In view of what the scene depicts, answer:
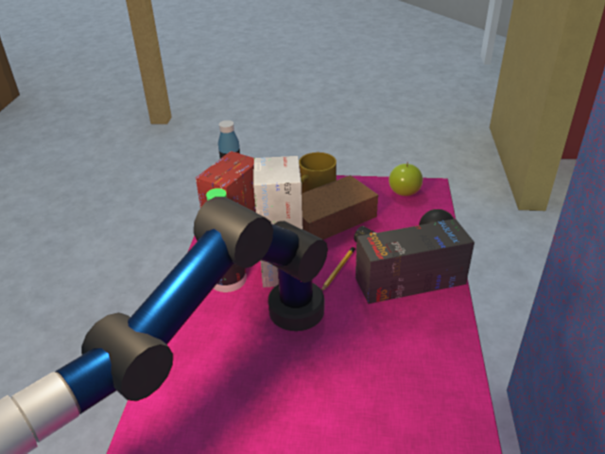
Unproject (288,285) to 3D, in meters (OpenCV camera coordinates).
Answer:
(-0.021, 0.087, 0.849)

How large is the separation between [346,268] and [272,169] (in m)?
0.238

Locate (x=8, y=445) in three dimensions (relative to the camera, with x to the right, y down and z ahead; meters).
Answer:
(-0.271, 0.200, 0.518)

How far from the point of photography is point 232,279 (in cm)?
94.5

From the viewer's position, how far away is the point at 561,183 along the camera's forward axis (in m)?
2.488

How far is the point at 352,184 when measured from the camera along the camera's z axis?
1.117 metres

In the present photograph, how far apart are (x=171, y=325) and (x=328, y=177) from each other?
1.874 ft

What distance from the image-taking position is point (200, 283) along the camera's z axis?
0.652m

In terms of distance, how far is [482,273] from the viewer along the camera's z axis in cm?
203.4

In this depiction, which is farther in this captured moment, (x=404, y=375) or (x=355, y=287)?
(x=355, y=287)

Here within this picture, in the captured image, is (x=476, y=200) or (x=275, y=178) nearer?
(x=275, y=178)

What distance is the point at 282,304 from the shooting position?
0.884 meters

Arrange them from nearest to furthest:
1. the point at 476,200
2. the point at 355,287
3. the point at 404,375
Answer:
the point at 404,375, the point at 355,287, the point at 476,200

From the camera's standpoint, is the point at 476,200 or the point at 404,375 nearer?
the point at 404,375

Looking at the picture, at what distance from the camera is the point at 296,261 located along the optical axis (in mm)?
797

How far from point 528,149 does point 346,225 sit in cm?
141.6

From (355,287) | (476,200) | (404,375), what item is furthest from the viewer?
(476,200)

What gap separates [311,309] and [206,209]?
0.864 ft

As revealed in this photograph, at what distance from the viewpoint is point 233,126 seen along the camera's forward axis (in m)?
1.149

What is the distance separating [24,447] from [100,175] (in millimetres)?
2258

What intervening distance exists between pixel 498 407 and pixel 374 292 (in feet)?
2.934

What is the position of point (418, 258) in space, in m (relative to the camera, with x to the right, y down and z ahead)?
(0.181, 0.050, 0.895)

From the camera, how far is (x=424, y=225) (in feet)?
3.090
